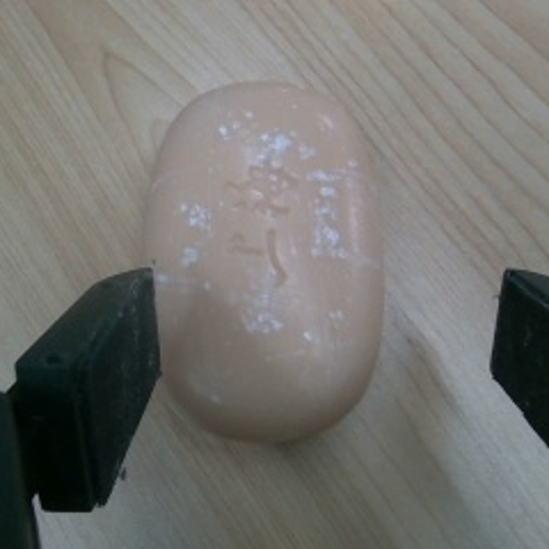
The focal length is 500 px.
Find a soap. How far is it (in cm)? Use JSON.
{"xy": [266, 259], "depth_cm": 10.9}
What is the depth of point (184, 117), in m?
0.126
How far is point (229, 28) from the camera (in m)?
0.160
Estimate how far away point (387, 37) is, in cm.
15.9
